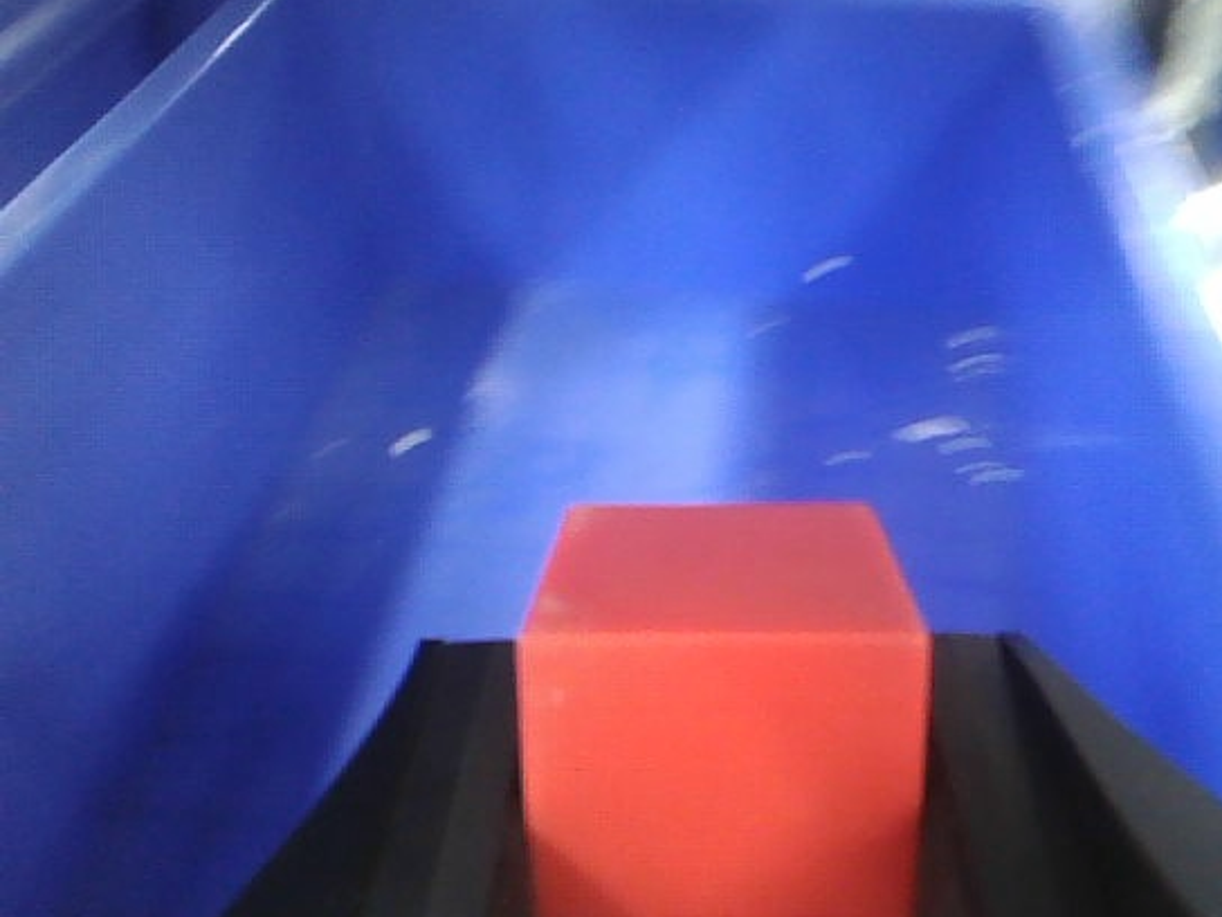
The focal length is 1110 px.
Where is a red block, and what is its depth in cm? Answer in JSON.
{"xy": [722, 733], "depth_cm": 9.5}
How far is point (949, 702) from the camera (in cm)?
10.1
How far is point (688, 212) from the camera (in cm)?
54.1
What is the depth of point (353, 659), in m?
0.409
